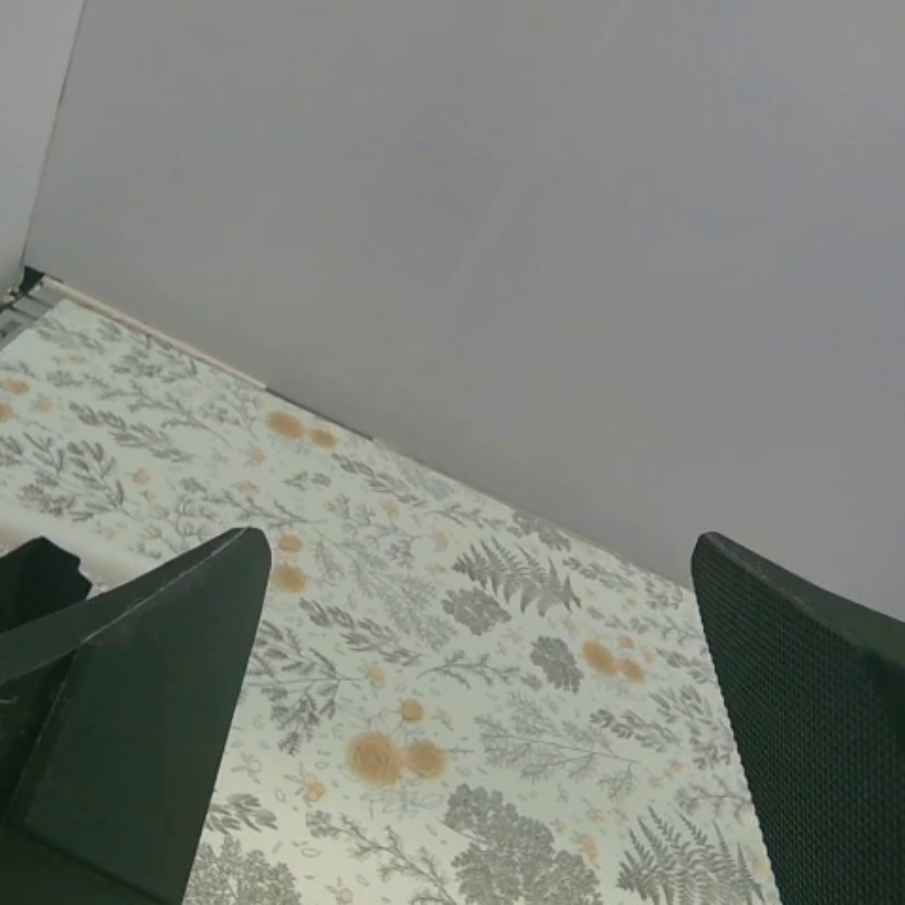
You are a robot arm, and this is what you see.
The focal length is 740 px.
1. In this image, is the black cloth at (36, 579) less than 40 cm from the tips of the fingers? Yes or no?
Yes.
